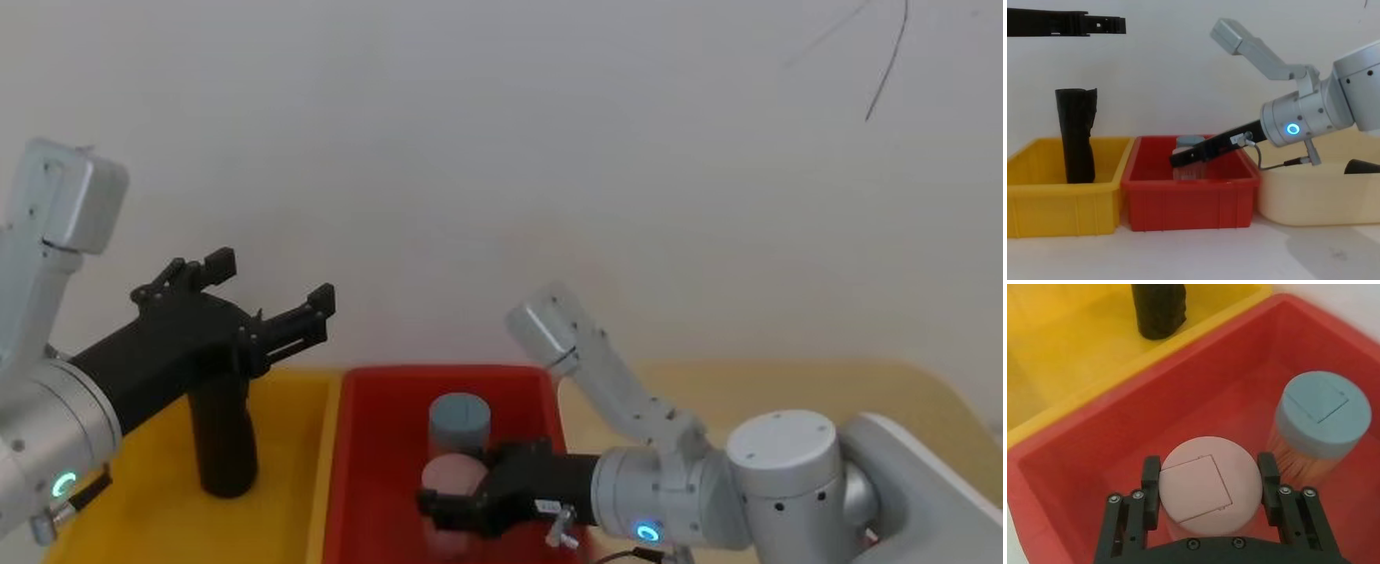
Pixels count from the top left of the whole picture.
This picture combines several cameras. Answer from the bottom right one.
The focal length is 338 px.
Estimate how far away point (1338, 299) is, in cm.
23.9
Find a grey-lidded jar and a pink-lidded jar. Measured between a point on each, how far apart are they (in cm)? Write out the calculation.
Grey-lidded jar: pixel (1322, 411), depth: about 17.0 cm
Pink-lidded jar: pixel (1206, 488), depth: about 15.3 cm
Offset across the image: about 6.8 cm
Depth offset = 17.0 - 15.3 = 1.7 cm
Total distance = sqrt(offset across the image^2 + depth offset^2) = sqrt(6.8^2 + 1.7^2) = 7.0 cm
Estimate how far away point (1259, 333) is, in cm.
26.1
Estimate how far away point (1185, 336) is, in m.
0.230
